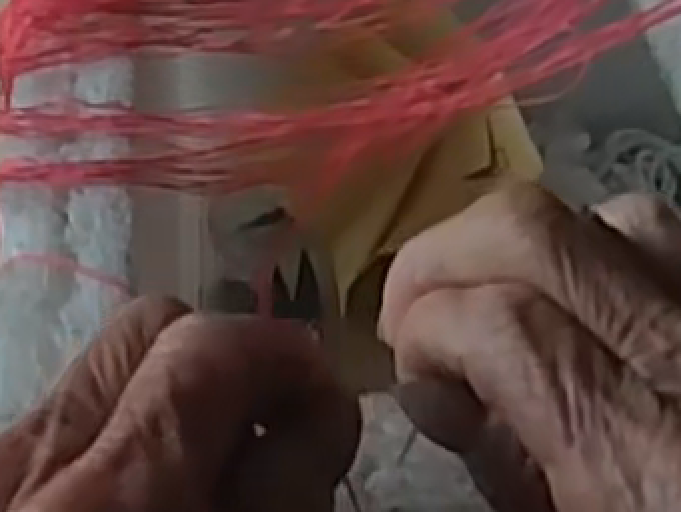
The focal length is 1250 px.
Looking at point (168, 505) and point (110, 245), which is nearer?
point (168, 505)

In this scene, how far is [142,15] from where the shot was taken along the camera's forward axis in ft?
1.19

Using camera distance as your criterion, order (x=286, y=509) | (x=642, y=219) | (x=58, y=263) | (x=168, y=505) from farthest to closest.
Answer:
(x=58, y=263)
(x=642, y=219)
(x=286, y=509)
(x=168, y=505)

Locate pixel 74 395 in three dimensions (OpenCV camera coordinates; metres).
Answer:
(-0.042, 0.022, 0.198)

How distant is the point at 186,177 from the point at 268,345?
12.5cm

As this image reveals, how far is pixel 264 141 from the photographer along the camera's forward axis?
1.069ft

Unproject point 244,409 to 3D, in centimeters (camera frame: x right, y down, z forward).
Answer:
(-1.5, 2.3, 19.7)

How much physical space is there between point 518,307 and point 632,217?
0.161ft

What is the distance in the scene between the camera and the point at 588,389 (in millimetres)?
198

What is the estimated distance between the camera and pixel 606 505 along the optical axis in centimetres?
19.2

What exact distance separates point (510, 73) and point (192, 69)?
0.20 m

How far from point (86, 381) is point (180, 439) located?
24 millimetres

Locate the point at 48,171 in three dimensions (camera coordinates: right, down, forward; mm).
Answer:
(-75, -22, 317)

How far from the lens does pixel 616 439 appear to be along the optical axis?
0.19 m

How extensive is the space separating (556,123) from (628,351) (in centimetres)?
30.3

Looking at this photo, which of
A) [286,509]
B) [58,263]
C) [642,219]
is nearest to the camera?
[286,509]

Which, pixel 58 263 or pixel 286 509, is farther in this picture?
pixel 58 263

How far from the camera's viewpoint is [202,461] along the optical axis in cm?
18.7

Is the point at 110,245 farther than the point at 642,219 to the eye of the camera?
Yes

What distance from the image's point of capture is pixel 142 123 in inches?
13.05

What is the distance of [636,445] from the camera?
19.2 cm

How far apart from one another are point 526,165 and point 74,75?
0.15 meters

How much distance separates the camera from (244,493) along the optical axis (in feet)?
0.64
